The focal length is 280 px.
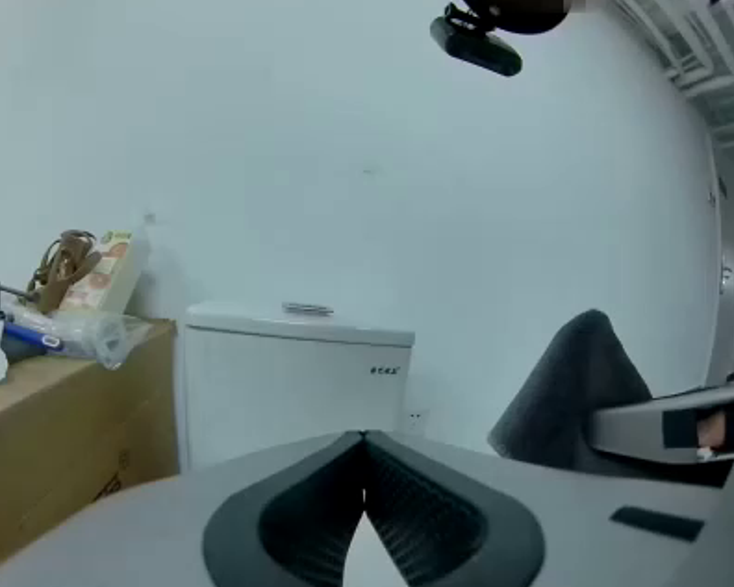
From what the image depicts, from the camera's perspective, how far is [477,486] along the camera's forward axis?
2.56 inches

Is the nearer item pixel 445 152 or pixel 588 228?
pixel 445 152

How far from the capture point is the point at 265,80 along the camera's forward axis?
21.87 inches

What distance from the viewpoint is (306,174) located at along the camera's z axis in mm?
592

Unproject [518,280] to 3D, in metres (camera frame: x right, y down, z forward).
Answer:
(0.421, -0.038, 0.727)

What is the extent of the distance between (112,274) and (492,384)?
903mm

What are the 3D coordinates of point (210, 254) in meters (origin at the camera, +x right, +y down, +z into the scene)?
(-0.337, -0.086, 0.556)

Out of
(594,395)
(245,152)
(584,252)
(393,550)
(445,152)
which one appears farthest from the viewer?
(584,252)

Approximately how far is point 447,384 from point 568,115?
0.987 m

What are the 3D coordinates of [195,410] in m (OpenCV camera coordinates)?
(-0.264, 0.179, 0.371)

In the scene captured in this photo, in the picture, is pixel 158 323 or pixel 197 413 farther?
pixel 158 323

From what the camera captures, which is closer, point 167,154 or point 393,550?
point 393,550

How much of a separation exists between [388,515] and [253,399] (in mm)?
360

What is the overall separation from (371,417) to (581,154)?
1057 millimetres

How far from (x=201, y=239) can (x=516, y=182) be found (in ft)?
2.695

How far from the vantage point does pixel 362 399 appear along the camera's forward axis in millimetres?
423

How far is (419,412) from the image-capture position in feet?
2.242

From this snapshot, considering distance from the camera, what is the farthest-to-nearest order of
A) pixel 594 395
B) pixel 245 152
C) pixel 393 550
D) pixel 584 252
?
1. pixel 584 252
2. pixel 245 152
3. pixel 594 395
4. pixel 393 550

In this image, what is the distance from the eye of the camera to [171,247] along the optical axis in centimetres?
53.4

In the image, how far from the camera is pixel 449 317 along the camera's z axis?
68.4 centimetres

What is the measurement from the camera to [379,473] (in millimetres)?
91

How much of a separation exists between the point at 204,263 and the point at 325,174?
33.0 centimetres

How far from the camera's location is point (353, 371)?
41.6 centimetres
